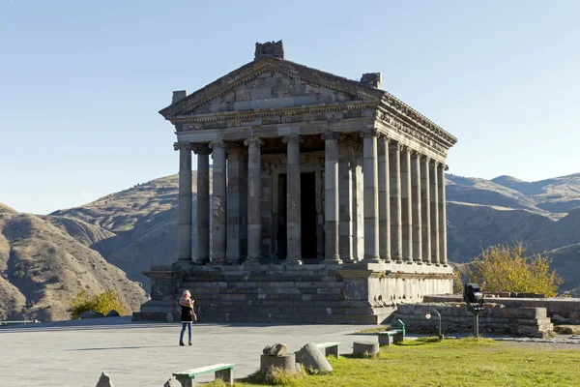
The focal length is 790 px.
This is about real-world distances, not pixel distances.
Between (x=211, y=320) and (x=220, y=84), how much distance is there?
11.3 metres

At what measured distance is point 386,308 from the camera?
32.2 m

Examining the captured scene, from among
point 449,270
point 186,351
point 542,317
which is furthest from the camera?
point 449,270

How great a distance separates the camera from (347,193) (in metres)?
37.4

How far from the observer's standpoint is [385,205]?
36094mm

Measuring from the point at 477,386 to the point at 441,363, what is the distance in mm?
3115

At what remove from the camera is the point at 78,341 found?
76.9 feet

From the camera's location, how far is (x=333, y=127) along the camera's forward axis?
35.3 m

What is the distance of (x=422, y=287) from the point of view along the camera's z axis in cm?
4022

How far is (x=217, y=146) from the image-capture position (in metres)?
37.2

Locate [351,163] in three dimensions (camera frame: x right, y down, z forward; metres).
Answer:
(2.97, -1.47, 38.19)

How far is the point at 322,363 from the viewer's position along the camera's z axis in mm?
14406

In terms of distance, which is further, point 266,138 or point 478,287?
point 266,138

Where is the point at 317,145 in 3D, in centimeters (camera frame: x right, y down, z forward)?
(138, -240, 3956)

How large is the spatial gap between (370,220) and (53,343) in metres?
16.3

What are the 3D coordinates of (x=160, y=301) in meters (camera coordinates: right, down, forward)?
(-5.59, 4.67, 34.22)

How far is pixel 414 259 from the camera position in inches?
1657

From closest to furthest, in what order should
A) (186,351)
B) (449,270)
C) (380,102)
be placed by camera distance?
(186,351) < (380,102) < (449,270)

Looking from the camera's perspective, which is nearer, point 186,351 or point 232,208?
point 186,351

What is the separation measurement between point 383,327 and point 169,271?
1125cm

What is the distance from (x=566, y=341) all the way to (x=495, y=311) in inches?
110

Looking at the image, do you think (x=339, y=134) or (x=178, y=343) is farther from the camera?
(x=339, y=134)

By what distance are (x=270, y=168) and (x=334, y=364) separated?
85.2ft
